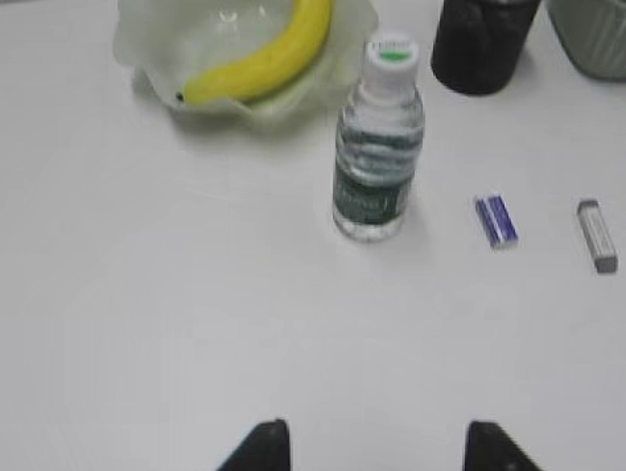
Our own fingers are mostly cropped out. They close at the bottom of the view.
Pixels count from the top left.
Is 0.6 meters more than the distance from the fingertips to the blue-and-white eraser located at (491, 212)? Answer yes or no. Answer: yes
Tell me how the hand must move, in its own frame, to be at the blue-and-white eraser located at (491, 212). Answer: 0.099 meters to the right, 0.053 meters down, 0.405 meters forward
